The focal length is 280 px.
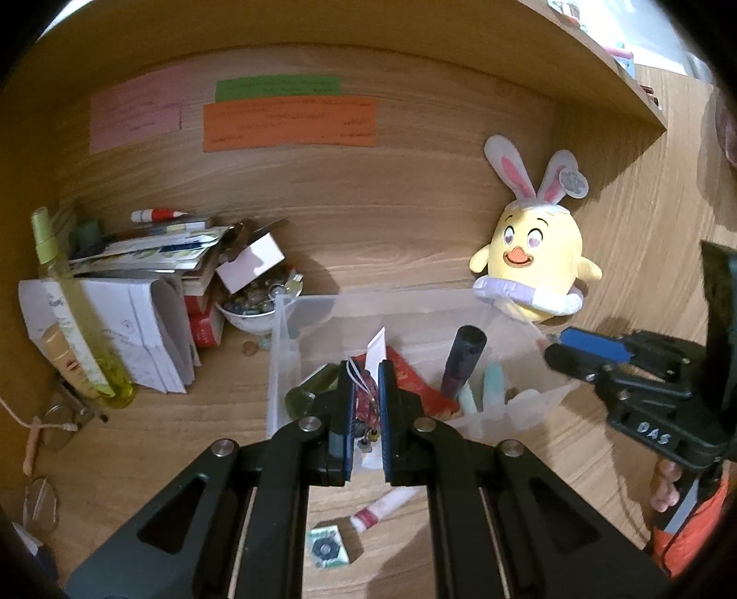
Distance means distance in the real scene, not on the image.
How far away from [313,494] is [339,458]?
0.17m

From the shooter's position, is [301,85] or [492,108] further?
[492,108]

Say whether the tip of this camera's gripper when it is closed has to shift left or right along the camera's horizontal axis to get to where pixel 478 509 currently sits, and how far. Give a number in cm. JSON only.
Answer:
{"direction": "right", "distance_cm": 2.3}

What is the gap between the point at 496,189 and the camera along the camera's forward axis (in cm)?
39.5

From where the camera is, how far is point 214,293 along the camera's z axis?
28.7 centimetres

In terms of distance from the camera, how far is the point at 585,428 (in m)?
0.23

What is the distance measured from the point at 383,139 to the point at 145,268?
0.30 m

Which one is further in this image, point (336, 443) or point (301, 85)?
point (301, 85)

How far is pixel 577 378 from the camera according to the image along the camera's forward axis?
0.449ft

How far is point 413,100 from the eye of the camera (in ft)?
0.96

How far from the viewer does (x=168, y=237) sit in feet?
0.73

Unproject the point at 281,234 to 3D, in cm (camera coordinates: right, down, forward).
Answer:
(-11.3, -8.2, 35.1)

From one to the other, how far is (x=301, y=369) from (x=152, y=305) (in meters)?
0.17

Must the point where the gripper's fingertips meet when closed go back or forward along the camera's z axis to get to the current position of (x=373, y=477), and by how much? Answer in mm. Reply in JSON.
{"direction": "forward", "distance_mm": 69}

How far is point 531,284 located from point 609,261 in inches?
5.84

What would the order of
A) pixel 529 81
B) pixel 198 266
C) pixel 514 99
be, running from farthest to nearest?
pixel 514 99 → pixel 529 81 → pixel 198 266

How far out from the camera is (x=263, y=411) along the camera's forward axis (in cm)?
24.3

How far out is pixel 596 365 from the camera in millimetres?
126

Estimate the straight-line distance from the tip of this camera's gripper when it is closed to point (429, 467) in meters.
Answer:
0.07

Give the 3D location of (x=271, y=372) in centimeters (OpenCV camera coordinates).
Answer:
(-6.9, 5.3, 18.9)

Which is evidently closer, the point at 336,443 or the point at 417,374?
the point at 336,443

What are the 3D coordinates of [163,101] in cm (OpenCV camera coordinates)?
(-24.1, -23.1, 20.5)

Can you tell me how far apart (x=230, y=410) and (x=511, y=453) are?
257mm

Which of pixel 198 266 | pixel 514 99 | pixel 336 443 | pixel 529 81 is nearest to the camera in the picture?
pixel 336 443

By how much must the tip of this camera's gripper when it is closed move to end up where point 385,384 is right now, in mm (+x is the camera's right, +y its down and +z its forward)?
(7, -3, -30)

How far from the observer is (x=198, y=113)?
23.3cm

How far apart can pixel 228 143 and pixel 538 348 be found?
41.2 cm
